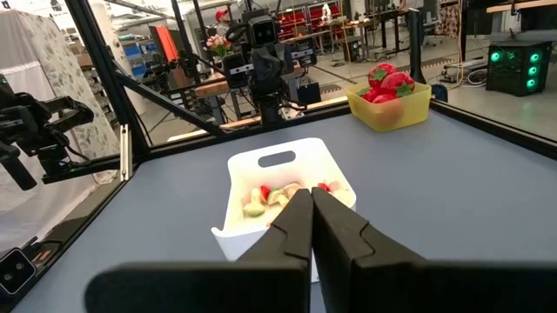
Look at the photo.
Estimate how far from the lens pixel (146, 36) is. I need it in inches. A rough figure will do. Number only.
128

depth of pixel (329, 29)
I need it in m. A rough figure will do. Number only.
3.77

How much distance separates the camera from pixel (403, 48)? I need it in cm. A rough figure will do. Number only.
387

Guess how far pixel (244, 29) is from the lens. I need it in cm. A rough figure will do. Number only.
58

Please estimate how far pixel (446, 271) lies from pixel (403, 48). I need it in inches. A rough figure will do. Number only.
176

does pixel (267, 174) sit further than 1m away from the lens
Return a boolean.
False

